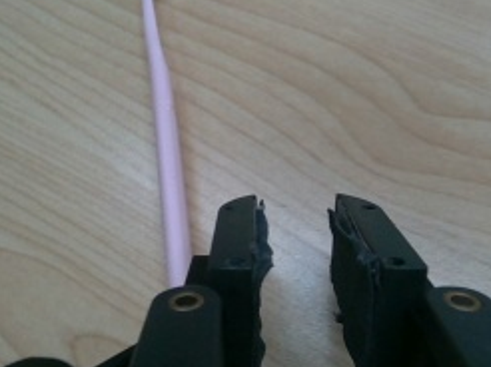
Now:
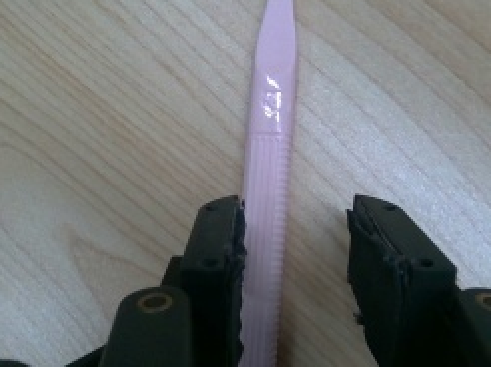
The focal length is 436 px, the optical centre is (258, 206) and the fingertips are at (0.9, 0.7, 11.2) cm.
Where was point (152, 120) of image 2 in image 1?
[33, 141]
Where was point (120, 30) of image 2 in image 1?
[12, 88]
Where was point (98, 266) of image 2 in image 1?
out of view
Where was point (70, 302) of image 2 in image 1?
out of view
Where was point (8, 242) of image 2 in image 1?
out of view
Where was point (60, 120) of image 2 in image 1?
out of view
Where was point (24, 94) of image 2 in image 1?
out of view
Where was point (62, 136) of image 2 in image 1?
out of view
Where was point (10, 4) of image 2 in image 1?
out of view
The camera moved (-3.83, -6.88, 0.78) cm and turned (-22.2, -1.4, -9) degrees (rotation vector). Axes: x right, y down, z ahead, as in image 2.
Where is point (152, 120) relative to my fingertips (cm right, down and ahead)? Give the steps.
Same point in image 1: (33, 141)
Lens distortion: small
Without the rotation = (33, 141) rotated by (22.2, 1.4, 9) degrees = (40, -92)
Disparity in y = -92 − 120 = -212 px
Pixels from centre = -92 − 206 = -298 px
Depth = (focal length × move down − pixels from centre × move ahead) ÷ disparity = (436 × (-6.88) − (-298) × 0.78) ÷ (-212) = (-2999.68 − (-232.44)) ÷ (-212) = -2767.24 ÷ (-212) = 13.1 cm
Right of the camera = (x − centre x) × depth ÷ focal length = (152 − 258) × 13.1 ÷ 436 = -3.2 cm
Down from the camera = (y − centre y) × depth ÷ focal length = (120 − 206) × 13.1 ÷ 436 = -2.6 cm
Offset = (right, down, depth) − fingertips = (-3.2, -2.6, 13.1) − (0.9, 0.7, 11.2) = (-4.1, -3.3, 1.9) cm
Would closing now pinch that exact spot? no
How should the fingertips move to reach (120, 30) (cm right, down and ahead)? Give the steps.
Same point in image 1: (12, 88)
Lens distortion: small
Without the rotation = (12, 88) rotated by (22.2, 1.4, 9) degrees = (12, -172)
Disparity in y = -172 − 30 = -202 px
Pixels from centre = -172 − 206 = -378 px
Depth = (focal length × move down − pixels from centre × move ahead) ÷ disparity = (436 × (-6.88) − (-378) × 0.78) ÷ (-202) = (-2999.68 − (-294.84)) ÷ (-202) = -2704.84 ÷ (-202) = 13.4 cm
Right of the camera = (x − centre x) × depth ÷ focal length = (120 − 258) × 13.4 ÷ 436 = -4.2 cm
Down from the camera = (y − centre y) × depth ÷ focal length = (30 − 206) × 13.4 ÷ 436 = -5.4 cm
Offset = (right, down, depth) − fingertips = (-4.2, -5.4, 13.4) − (0.9, 0.7, 11.2) = (-5.1, -6.1, 2.2) cm
Would closing now pinch that exact spot? no
